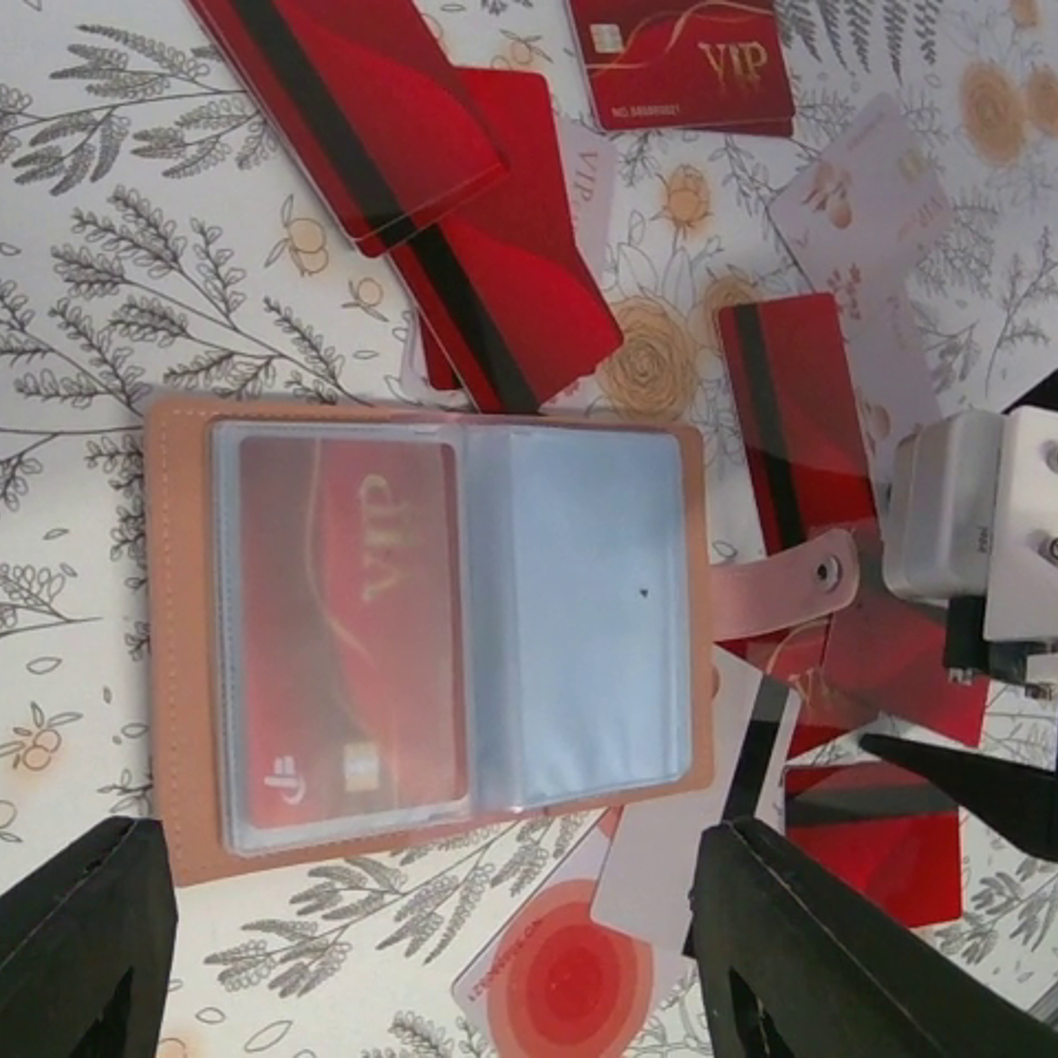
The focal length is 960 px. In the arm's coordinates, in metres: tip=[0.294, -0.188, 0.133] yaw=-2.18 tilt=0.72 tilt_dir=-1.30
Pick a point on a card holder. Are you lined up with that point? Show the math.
Card holder: at (433, 622)
Spot straight below the gripper: (164, 742)
Gap right in the picture ≈ 0.062 m
Gap up in the picture ≈ 0.024 m
Picture right, in the arm's axes = (cos(yaw), sin(yaw)) = (cos(-2.18), sin(-2.18)) = (-0.572, -0.820)
Picture up, in the arm's axes = (-sin(yaw), cos(yaw)) = (0.820, -0.572)
Move = gap right × picture right + gap up × picture up = 0.062 × (-0.572, -0.820) + 0.024 × (0.820, -0.572) = (-0.016, -0.065) m
Target = tip + move = (0.294, -0.188) + (-0.016, -0.065) = (0.278, -0.253) m
Length of the move = √((-0.016)² + (-0.065)²) = 0.067 m
Lined up (within 0.02 m)? 0.067 ≥ 0.02, so no
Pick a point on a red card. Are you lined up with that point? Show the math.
Red card: at (686, 67)
Spot straight below the gripper: (164, 742)
Gap right in the picture ≈ 0.157 m
Gap up in the picture ≈ 0.193 m
Picture right, in the arm's axes = (cos(yaw), sin(yaw)) = (cos(-2.18), sin(-2.18)) = (-0.572, -0.820)
Picture up, in the arm's axes = (-sin(yaw), cos(yaw)) = (0.820, -0.572)
Move = gap right × picture right + gap up × picture up = 0.157 × (-0.572, -0.820) + 0.193 × (0.820, -0.572) = (0.068, -0.239) m
Target = tip + move = (0.294, -0.188) + (0.068, -0.239) = (0.362, -0.427) m
Length of the move = √(0.068² + (-0.239)²) = 0.248 m
Lined up (within 0.02 m)? 0.248 ≥ 0.02, so no
